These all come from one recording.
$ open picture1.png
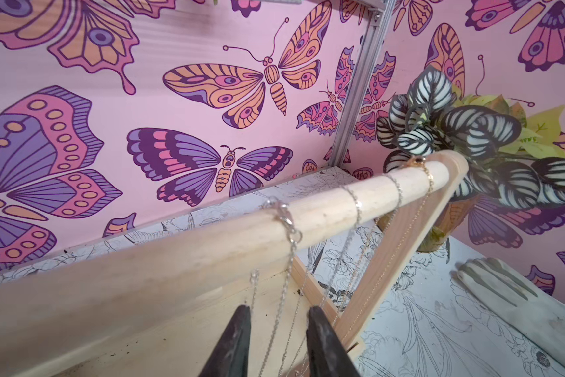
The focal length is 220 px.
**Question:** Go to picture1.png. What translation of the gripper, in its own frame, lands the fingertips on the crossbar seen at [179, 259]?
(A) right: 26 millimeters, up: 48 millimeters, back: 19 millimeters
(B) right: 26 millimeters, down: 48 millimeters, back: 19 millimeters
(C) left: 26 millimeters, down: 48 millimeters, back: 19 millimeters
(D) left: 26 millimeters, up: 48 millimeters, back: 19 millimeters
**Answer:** D

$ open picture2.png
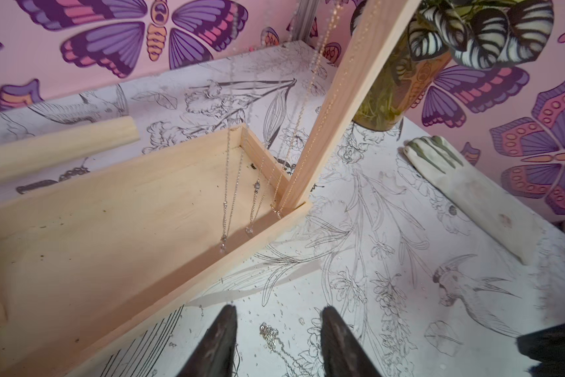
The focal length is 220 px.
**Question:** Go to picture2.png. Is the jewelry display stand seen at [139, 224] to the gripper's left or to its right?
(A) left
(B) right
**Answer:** A

